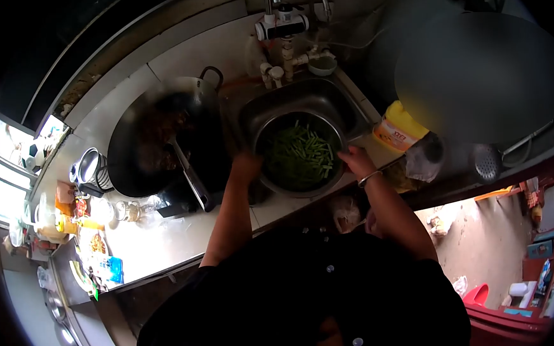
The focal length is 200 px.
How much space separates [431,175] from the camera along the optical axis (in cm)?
65.6

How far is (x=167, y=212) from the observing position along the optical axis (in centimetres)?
57.8

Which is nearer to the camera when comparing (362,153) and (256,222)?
(362,153)

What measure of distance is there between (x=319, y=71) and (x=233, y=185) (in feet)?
2.003

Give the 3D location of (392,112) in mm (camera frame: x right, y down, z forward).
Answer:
(345, -188, 498)

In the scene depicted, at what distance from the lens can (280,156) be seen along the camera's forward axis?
0.558 metres

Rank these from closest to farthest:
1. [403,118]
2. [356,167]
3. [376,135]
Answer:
[356,167]
[403,118]
[376,135]

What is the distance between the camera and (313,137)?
0.570 m

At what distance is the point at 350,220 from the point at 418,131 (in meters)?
0.847

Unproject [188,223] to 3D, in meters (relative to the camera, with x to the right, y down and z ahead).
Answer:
(-0.309, 0.169, 0.612)

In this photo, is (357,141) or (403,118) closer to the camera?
(403,118)

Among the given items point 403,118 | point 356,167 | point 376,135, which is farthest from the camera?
point 376,135

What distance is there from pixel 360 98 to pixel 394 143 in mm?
264

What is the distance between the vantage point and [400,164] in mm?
700

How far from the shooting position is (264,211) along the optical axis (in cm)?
61.0

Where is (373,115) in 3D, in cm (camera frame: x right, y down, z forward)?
(38.7, -23.9, 70.3)

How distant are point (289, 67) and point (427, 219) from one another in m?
1.602

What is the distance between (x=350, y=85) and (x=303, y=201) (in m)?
0.547

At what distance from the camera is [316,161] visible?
1.827 ft

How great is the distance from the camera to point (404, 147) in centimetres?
57.4

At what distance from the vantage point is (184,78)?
1.623ft

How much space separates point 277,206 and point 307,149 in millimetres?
202

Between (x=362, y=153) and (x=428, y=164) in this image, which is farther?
(x=428, y=164)
